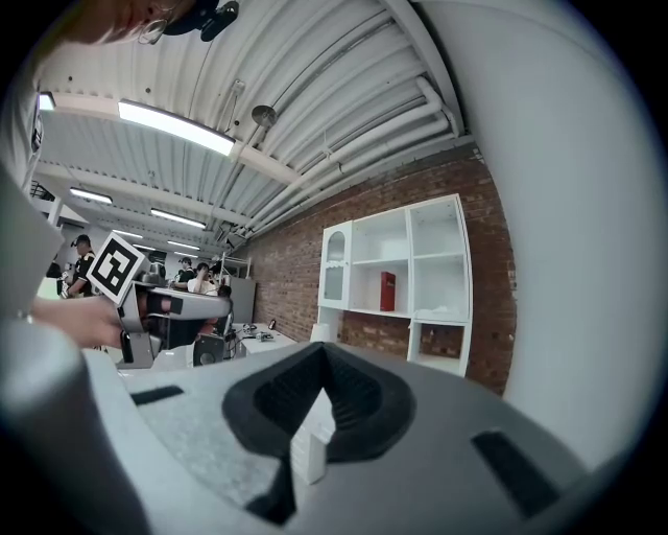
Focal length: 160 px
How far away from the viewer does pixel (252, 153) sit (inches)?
around 56.0 in
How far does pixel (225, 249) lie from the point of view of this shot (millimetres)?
around 3981 mm
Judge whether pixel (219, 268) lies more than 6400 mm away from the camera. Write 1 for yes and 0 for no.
0
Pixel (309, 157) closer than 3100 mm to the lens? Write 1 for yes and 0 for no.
1
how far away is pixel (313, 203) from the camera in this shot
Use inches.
around 79.4 in
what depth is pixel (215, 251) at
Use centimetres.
around 397.1 cm
